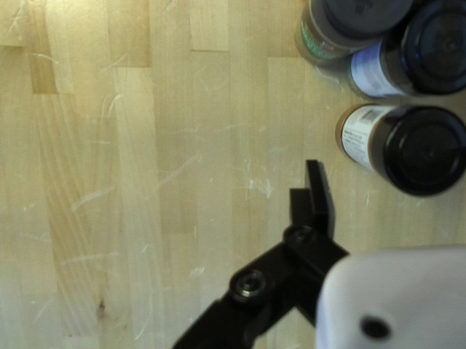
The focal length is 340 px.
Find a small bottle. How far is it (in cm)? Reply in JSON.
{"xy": [407, 142], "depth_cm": 16.4}
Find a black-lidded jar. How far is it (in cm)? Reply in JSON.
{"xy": [428, 59], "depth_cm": 15.6}
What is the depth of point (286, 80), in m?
0.26
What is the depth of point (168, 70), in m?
0.25
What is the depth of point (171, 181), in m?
0.27
